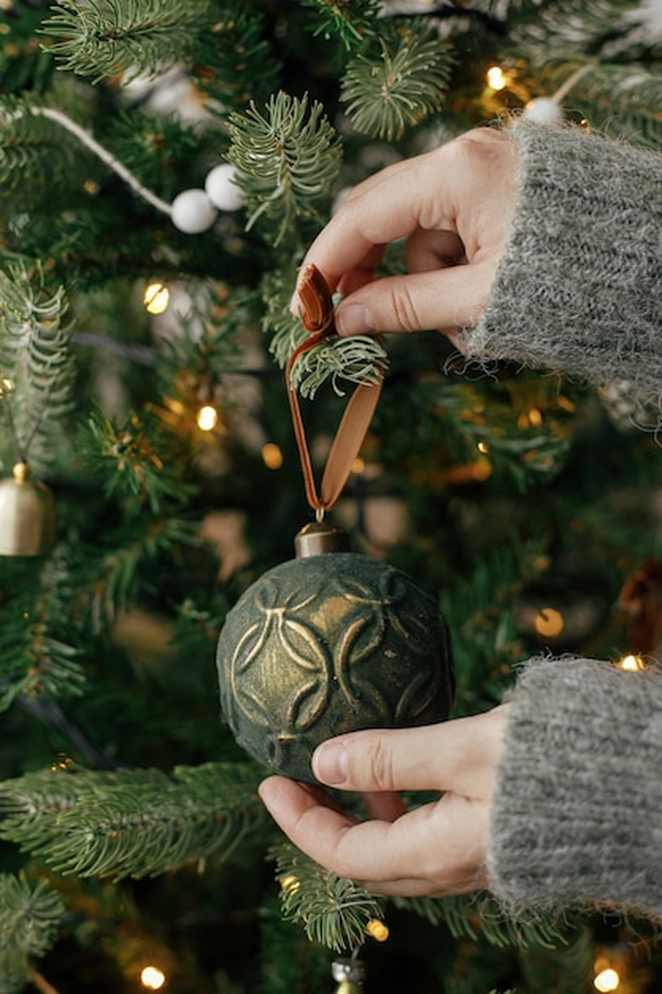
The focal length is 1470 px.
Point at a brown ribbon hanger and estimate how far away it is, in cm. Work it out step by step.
Position in the image: (353, 410)
Edge pixels: (311, 264), (331, 508)
Span in pixels = √((331 - 311)² + (508 - 264)²) = 245 px
Actual span ≈ 8.5 cm
Depth = focal length · actual span / span in pixels = 1470 · 8.5 / 245 = 51.0 cm
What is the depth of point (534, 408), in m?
0.623
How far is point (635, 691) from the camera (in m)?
0.469
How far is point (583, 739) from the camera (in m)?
0.459
